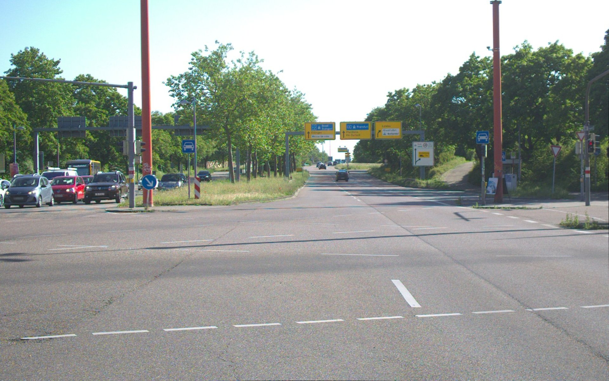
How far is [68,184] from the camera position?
188 feet

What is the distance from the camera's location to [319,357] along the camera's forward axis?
9.36m

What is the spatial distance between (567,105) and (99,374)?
6873cm

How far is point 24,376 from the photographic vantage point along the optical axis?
334 inches

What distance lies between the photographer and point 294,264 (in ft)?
59.8

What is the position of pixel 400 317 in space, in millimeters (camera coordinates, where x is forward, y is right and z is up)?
(11760, 1062, -1409)

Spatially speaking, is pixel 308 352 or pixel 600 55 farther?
pixel 600 55

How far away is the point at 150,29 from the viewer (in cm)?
4788

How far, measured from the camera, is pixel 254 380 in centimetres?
831

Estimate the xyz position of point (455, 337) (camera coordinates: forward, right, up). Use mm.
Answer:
(10309, 1455, -1426)

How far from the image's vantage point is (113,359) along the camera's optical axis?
9.21 m

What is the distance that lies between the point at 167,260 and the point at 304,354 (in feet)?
31.8

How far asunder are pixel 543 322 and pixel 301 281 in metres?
4.71

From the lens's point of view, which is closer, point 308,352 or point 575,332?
point 308,352

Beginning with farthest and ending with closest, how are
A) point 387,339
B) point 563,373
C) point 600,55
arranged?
point 600,55, point 387,339, point 563,373

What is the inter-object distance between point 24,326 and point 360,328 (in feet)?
11.3

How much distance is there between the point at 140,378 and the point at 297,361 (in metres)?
1.42

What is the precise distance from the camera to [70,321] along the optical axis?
11515 millimetres

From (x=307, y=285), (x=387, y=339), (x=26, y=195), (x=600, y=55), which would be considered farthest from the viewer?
(x=600, y=55)

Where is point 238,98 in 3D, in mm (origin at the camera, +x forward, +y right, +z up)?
(79869, -4732, 6429)

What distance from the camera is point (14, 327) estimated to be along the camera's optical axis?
11.1 meters

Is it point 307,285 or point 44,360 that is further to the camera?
point 307,285

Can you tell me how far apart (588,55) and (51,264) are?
59073mm
